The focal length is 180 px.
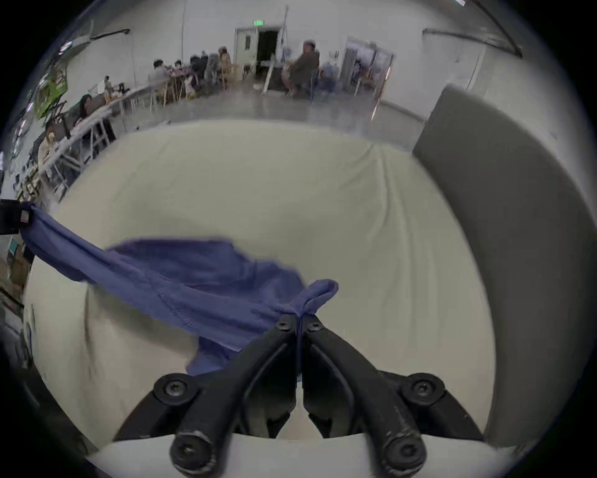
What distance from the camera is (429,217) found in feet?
1.588

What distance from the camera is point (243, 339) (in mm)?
171

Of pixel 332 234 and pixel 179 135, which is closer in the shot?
pixel 332 234

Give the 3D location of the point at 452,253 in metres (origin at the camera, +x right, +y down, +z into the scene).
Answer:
(0.478, 0.044, 0.411)

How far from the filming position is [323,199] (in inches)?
17.81

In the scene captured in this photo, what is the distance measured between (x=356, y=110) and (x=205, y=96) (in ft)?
11.058

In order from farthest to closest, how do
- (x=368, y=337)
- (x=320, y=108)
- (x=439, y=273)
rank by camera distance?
(x=320, y=108)
(x=439, y=273)
(x=368, y=337)

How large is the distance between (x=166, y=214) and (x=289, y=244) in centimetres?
32.1

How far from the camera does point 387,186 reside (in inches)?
21.13

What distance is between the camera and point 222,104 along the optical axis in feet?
7.628

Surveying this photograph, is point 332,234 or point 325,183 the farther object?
point 325,183

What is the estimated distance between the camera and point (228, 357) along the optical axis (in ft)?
0.535

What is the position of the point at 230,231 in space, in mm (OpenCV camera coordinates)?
(-146, -17, 361)

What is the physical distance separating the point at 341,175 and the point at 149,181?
0.634m

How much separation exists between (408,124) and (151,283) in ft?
17.435

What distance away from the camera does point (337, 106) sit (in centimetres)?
289.1

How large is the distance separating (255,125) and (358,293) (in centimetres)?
81.0

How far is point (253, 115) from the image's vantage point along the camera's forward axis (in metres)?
2.011

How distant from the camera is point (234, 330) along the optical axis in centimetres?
17.7

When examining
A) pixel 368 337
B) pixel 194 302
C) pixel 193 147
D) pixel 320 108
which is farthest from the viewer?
pixel 320 108

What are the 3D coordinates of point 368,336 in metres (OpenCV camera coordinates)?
(0.126, 0.176, 0.274)

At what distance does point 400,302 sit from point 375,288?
0.066 metres
